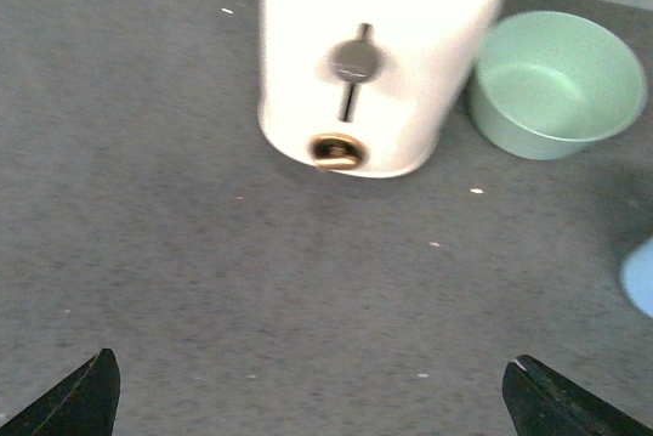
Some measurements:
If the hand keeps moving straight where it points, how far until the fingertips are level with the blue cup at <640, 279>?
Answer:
The blue cup at <640, 279>: 19.7 cm.
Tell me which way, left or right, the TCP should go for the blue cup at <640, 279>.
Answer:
From what I can see, right.
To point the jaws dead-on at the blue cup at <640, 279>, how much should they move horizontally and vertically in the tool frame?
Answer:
The gripper should go 24.4 cm right and 9.8 cm down.
